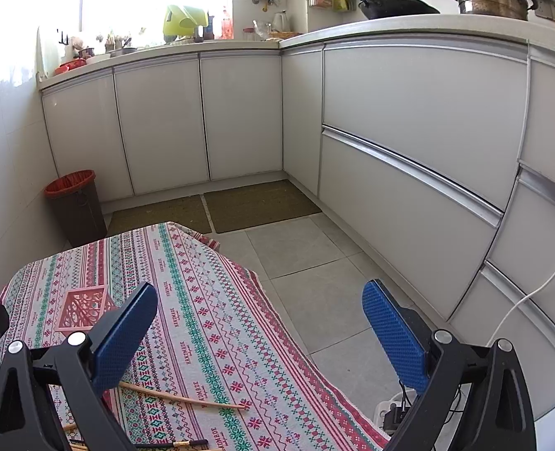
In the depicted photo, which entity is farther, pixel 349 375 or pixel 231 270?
pixel 349 375

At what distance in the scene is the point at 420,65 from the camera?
439mm

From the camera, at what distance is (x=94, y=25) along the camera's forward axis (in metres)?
0.944

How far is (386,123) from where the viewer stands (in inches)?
24.29

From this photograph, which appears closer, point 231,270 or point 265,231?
point 231,270

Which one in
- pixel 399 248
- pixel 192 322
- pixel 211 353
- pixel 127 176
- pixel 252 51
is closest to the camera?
pixel 211 353

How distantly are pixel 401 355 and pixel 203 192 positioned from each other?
1.310 meters

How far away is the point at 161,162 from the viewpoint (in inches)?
43.86

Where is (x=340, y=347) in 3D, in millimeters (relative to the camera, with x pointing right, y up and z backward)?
(167, -316, -596)

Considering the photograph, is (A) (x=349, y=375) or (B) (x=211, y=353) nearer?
(B) (x=211, y=353)

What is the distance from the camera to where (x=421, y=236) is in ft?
1.944

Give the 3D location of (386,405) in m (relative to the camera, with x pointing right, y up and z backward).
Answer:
(0.247, -0.396, -0.422)

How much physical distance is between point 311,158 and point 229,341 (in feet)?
2.891

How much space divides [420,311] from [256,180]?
1.029 meters

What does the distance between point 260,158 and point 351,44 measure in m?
0.785

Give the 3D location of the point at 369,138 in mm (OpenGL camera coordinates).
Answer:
(278, 256, -699)

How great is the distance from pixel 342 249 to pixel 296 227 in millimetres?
224

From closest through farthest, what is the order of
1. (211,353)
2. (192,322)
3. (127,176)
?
(211,353), (192,322), (127,176)

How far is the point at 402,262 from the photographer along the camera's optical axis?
67.8 centimetres

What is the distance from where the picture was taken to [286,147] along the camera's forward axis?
1283 mm

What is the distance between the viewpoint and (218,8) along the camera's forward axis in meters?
1.219

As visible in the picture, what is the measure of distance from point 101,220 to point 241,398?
1.040 m

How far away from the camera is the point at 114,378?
0.206ft
